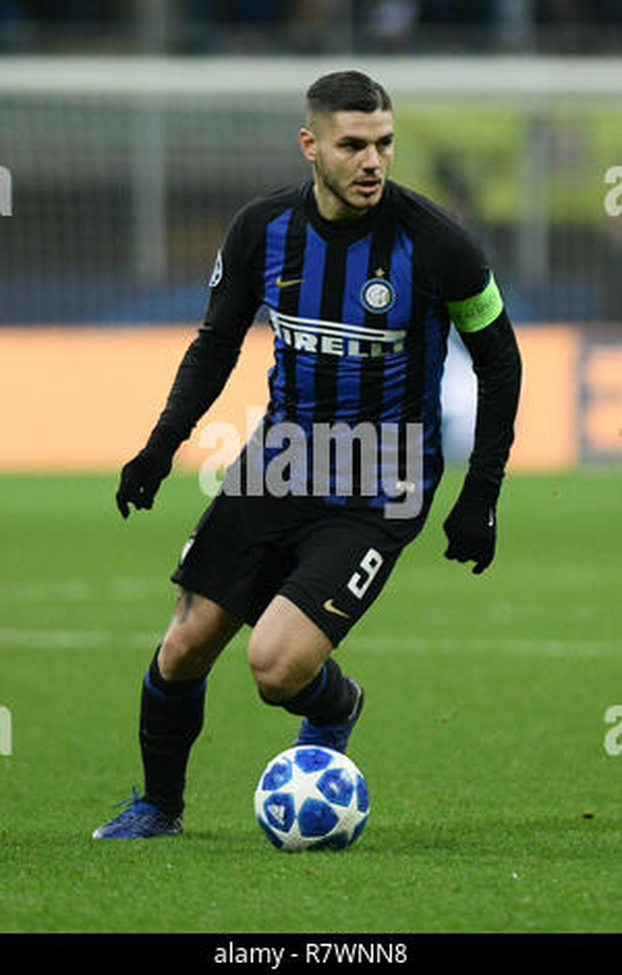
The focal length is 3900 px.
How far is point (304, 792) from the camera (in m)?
10.54
